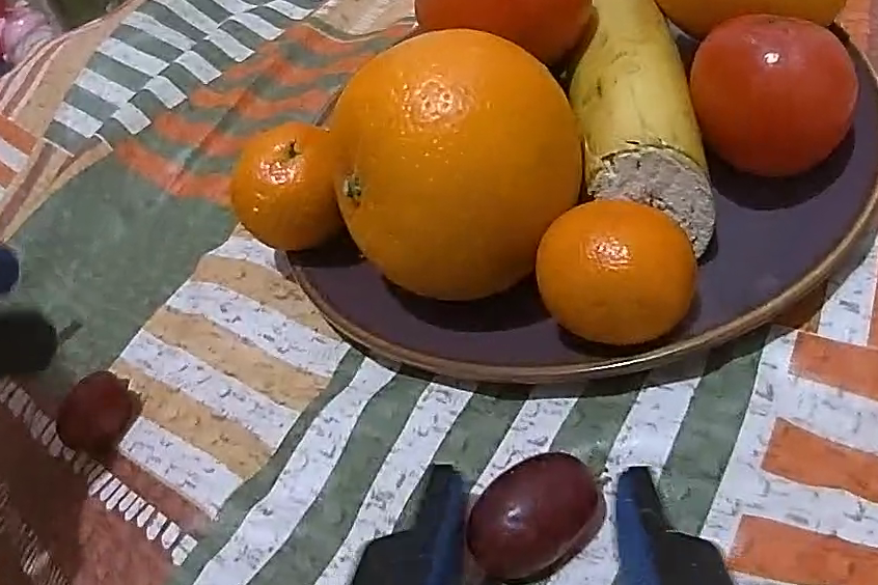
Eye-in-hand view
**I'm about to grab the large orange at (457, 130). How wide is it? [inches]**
2.2 in

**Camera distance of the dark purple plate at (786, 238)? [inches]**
5.8 in

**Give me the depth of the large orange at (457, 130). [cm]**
12.9 cm

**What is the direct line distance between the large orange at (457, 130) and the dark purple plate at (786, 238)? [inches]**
3.2 in

